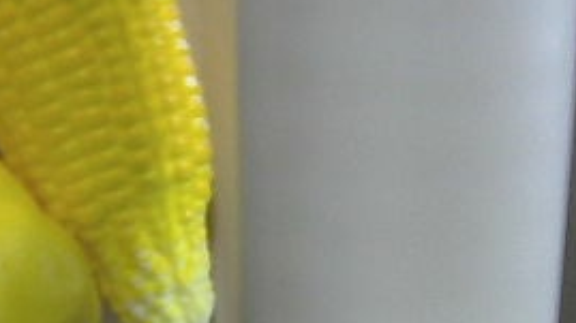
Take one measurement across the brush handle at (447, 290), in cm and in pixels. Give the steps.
True span ≈ 3.5 cm
Opposite edges: (247, 290), (557, 290)
Apparent span = 557 − 247 = 310 px
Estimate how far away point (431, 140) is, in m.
0.101
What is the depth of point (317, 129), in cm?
10.3
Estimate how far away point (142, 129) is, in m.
0.187
